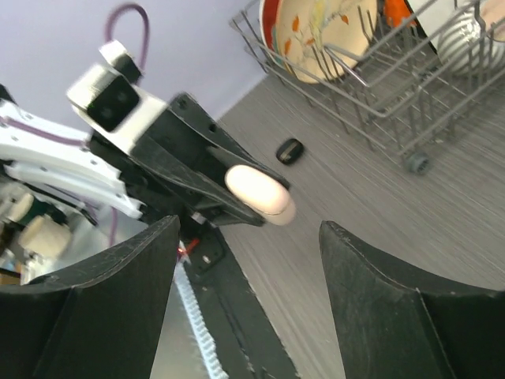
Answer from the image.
- the cream earbud @ (255, 189) breadth (centimeters): 2.5
- longest side of the cream earbud @ (255, 189) (centimeters): 5.6
